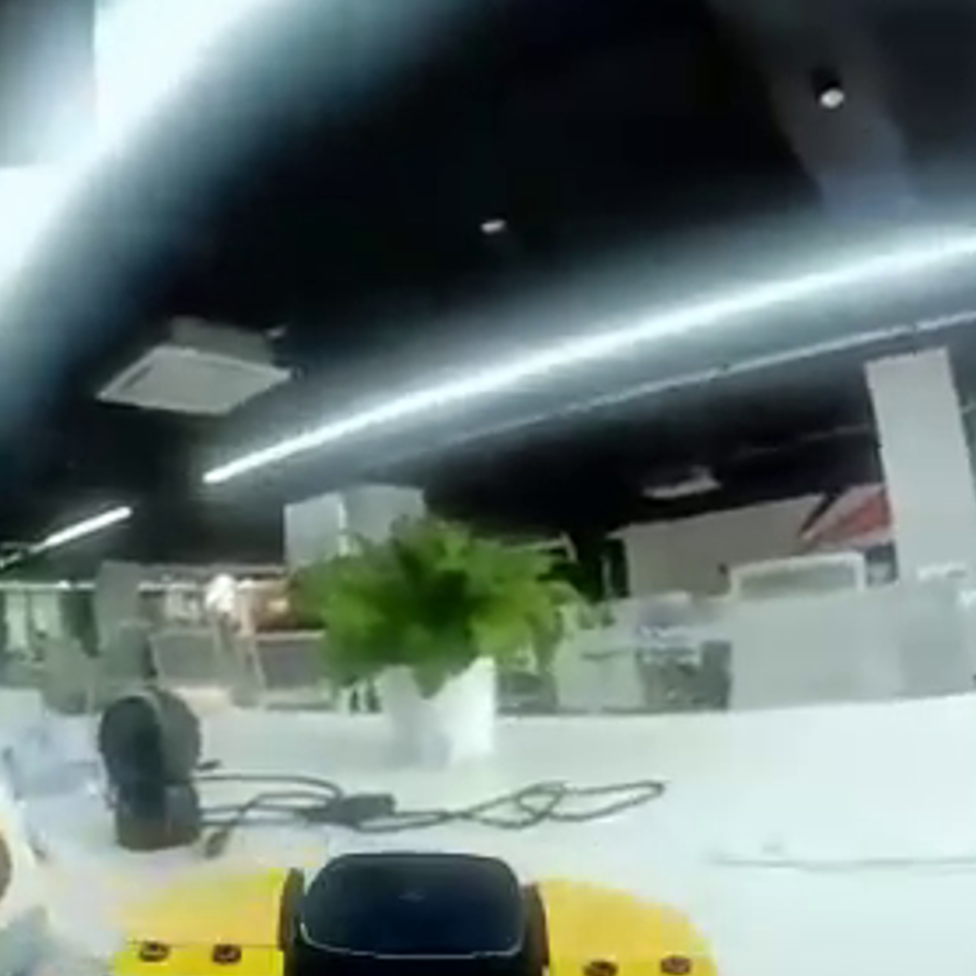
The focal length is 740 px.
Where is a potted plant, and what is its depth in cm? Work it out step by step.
Location: (428, 606)
Edges: (348, 684), (564, 584)
Size in the image = √((564 - 348)² + (684 - 584)²) = 238 px
Actual size ≈ 30.4 cm
Depth = focal length × actual size / size in the image = 740 × 30.4 / 238 = 94.5 cm
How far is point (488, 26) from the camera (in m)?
1.996
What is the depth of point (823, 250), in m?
3.296
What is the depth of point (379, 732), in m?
1.210
